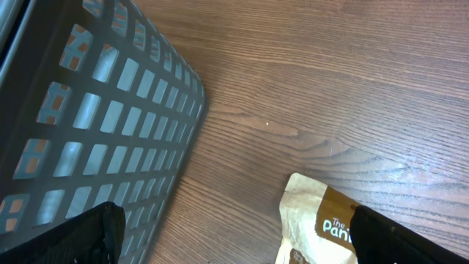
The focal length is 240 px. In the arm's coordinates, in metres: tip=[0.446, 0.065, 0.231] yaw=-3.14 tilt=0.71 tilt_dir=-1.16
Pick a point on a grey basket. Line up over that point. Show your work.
Grey basket: at (105, 103)
Spot straight below the gripper: (288, 189)
Gap right in the picture ≈ -0.115 m
Gap up in the picture ≈ 0.067 m
Picture right, in the arm's axes = (cos(yaw), sin(yaw)) = (cos(-3.14), sin(-3.14)) = (-1.000, -0.002)
Picture up, in the arm's axes = (-sin(yaw), cos(yaw)) = (0.002, -1.000)
Move = gap right × picture right + gap up × picture up = -0.115 × (-1.000, -0.002) + 0.067 × (0.002, -1.000) = (0.115, -0.067) m
Goal = tip + move = (0.446, 0.065) + (0.115, -0.067) = (0.561, -0.002) m
Distance to move = √(0.115² + (-0.067)²) = 0.133 m
Lined up to begin with (within 0.02 m)? 0.133 ≥ 0.02, so no
